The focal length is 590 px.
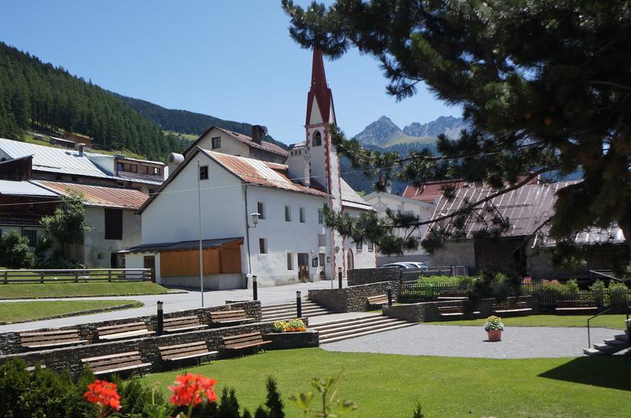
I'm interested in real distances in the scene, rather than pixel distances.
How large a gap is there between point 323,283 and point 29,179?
2869 cm

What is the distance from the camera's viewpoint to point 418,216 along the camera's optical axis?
7.87m

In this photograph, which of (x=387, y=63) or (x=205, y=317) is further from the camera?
(x=205, y=317)

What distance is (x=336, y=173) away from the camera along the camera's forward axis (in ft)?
160

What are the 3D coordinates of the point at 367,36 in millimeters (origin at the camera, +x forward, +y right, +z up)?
(7645, 676, 2242)

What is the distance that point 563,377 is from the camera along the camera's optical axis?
13.5m

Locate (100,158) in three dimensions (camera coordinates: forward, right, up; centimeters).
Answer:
(6099, -2255, 536)

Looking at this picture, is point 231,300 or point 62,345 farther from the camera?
point 231,300

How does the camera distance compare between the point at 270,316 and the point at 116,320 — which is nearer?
the point at 116,320

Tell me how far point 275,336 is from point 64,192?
1329 inches

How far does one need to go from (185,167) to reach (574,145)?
39.0 metres

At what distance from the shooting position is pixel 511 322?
82.9 feet

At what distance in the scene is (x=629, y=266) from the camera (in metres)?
8.50

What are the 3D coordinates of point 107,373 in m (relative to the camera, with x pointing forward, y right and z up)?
(14.37, -5.14, -4.07)

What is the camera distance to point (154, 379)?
48.7ft

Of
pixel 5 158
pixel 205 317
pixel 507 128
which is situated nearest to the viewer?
pixel 507 128

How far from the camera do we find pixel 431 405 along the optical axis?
10.9m

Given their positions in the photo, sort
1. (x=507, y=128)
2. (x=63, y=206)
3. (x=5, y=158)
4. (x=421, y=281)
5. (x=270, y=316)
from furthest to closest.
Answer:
(x=5, y=158) > (x=63, y=206) > (x=421, y=281) > (x=270, y=316) > (x=507, y=128)

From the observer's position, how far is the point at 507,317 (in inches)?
1078

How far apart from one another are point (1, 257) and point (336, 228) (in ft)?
129

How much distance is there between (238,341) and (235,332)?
1.36ft

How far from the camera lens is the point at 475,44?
6756mm

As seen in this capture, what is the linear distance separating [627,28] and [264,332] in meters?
17.1
